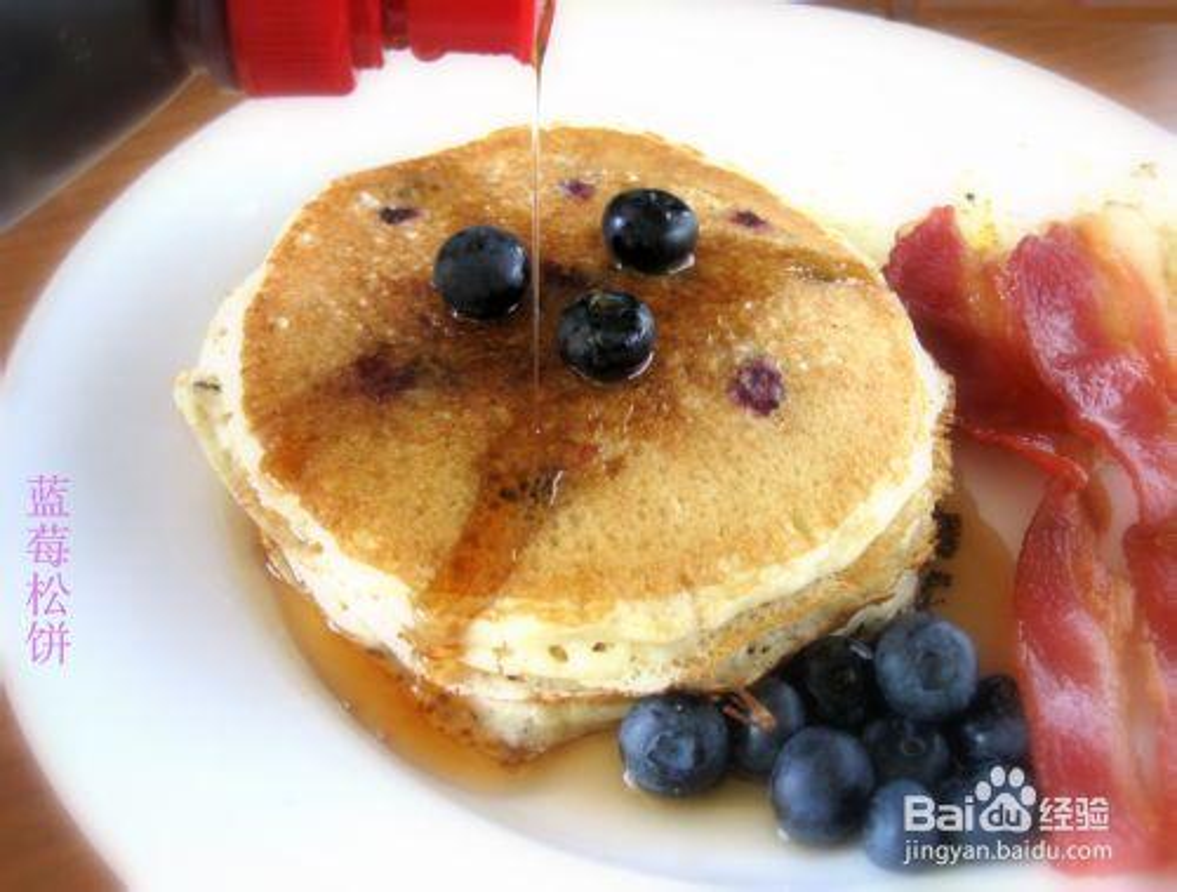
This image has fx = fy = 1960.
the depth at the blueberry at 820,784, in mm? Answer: 256 millimeters
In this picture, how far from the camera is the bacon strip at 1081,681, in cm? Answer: 26.7 centimeters
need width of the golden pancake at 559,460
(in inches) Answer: 4.1 inches
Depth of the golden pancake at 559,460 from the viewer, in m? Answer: 0.267 meters
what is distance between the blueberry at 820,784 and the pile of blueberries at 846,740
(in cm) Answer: 0.8 centimeters
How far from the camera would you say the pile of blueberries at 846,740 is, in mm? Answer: 260 millimeters
